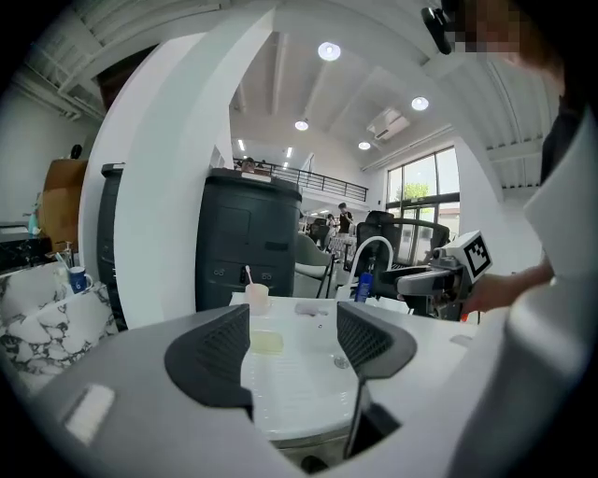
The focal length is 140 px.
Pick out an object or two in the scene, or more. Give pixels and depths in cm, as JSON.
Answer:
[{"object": "cup", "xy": [255, 296], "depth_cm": 44.3}]

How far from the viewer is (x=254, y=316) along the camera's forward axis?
0.446 metres

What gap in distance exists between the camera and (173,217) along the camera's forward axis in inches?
13.72

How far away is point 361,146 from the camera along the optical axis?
17.663ft

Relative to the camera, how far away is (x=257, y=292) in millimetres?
458

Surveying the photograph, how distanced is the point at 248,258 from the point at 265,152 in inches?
261.87

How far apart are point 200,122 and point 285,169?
6.371 m

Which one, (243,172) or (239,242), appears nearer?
(243,172)

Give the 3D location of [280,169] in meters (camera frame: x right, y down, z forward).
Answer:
(-0.687, -3.146, 6.094)

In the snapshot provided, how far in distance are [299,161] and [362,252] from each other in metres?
6.039

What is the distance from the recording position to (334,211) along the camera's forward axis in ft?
23.414

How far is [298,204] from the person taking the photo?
74.3 cm

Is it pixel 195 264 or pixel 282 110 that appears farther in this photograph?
pixel 282 110

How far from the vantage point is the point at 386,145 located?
5067 millimetres

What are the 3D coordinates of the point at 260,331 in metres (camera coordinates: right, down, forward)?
(-0.113, 0.301, 0.394)

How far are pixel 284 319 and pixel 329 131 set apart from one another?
7562mm

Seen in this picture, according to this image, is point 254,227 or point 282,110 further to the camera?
point 282,110

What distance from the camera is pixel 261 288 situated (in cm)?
49.1
